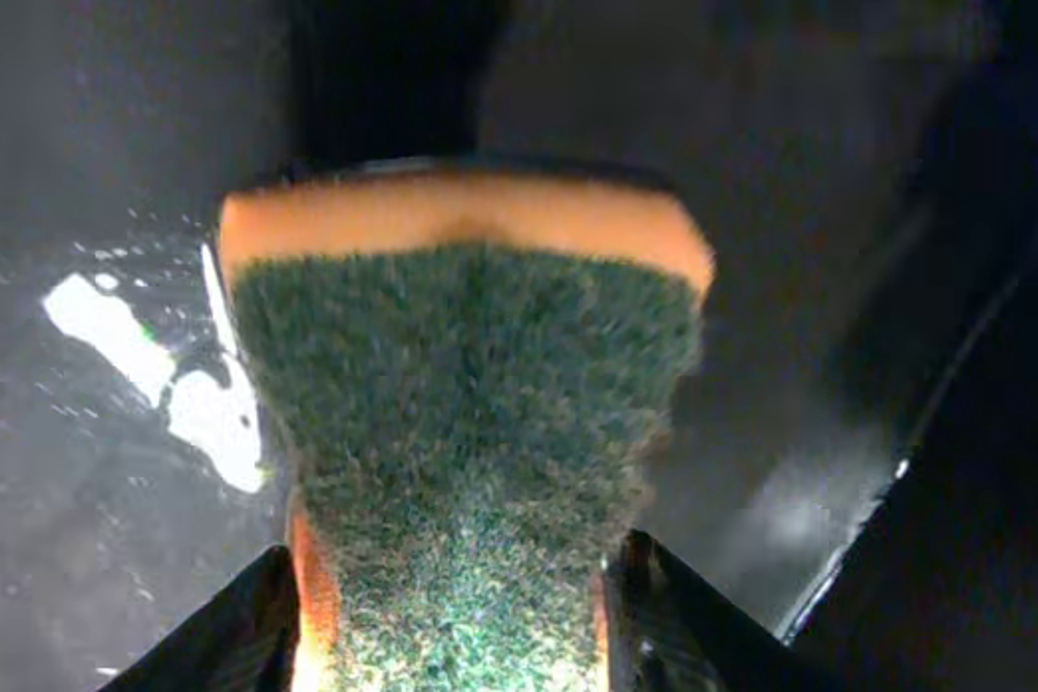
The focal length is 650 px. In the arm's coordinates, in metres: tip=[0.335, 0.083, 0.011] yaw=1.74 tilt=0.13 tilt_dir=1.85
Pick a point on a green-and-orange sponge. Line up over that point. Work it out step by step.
Green-and-orange sponge: at (466, 398)
Going straight down, the gripper lands at: (438, 592)
Error right in the picture ≈ 0.002 m
Error up in the picture ≈ 0.037 m
Picture right, in the arm's axes = (cos(yaw), sin(yaw)) = (cos(1.74), sin(1.74)) = (-0.168, 0.986)
Picture up, in the arm's axes = (-sin(yaw), cos(yaw)) = (-0.986, -0.168)
Move = error right × picture right + error up × picture up = 0.002 × (-0.168, 0.986) + 0.037 × (-0.986, -0.168) = (-0.037, -0.004) m
Goal = tip + move = (0.335, 0.083) + (-0.037, -0.004) = (0.298, 0.079) m
Length of the move = √((-0.037)² + (-0.004)²) = 0.037 m
Lined up already (within 0.02 m)? 0.037 ≥ 0.02, so no
